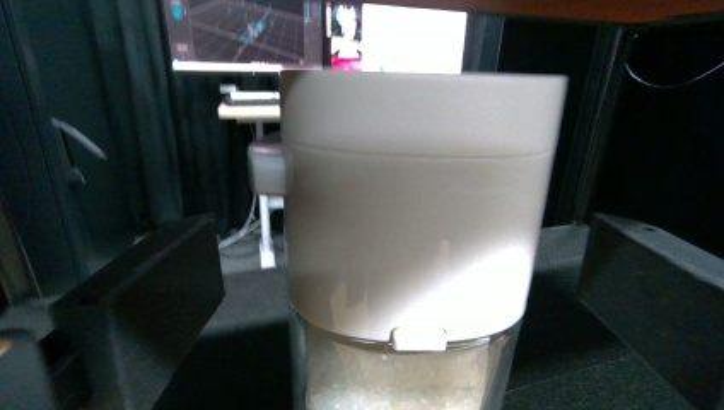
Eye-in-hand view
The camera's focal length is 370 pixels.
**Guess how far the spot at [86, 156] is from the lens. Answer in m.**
1.25 metres.

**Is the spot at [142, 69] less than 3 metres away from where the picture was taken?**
Yep.

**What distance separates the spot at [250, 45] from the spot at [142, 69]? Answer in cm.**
45 centimetres.

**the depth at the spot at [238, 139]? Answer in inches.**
68 inches.

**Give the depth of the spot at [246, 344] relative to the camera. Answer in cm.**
20 centimetres.

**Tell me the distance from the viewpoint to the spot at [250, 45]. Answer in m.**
1.47 metres.

